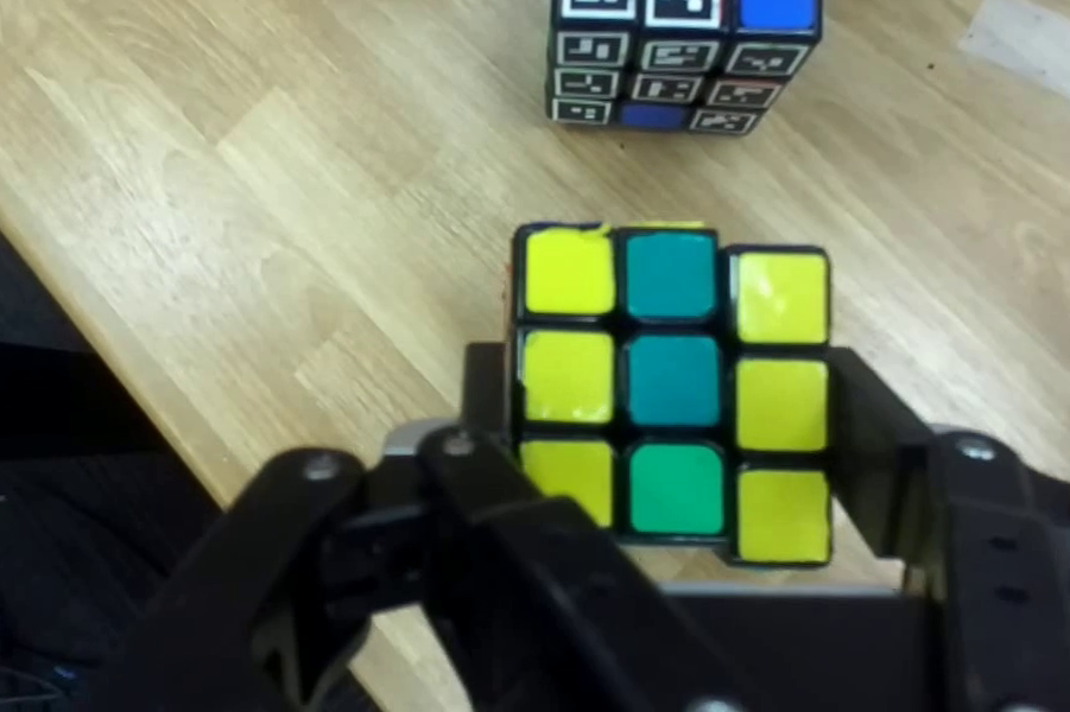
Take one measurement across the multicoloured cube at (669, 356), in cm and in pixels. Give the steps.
Real size ≈ 5.6 cm
Edges: (669, 223), (669, 542)
Apparent size = 542 - 223 = 319 px
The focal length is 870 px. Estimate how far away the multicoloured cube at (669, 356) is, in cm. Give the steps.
Distance from the camera = focal length × real size / apparent size = 870 × 5.6 / 319 = 15.3 cm
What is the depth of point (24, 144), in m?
0.260
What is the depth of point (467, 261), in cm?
23.6
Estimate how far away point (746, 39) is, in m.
0.177
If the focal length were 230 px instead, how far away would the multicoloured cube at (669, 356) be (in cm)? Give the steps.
Distance from the camera = focal length × real size / apparent size = 230 × 5.6 / 319 = 4.0 cm
